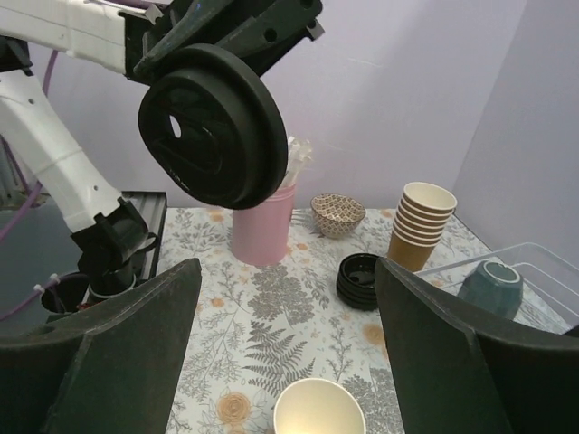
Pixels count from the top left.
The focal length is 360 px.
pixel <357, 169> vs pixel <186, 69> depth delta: 704 millimetres.
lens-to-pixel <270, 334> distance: 521 millimetres.
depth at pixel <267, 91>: 163 millimetres.
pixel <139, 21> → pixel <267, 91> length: 216 millimetres.
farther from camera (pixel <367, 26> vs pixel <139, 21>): Pixel <367, 26>.
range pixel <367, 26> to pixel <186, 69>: 651 millimetres.
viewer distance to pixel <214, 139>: 168 millimetres.
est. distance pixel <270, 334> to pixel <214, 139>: 408 millimetres.
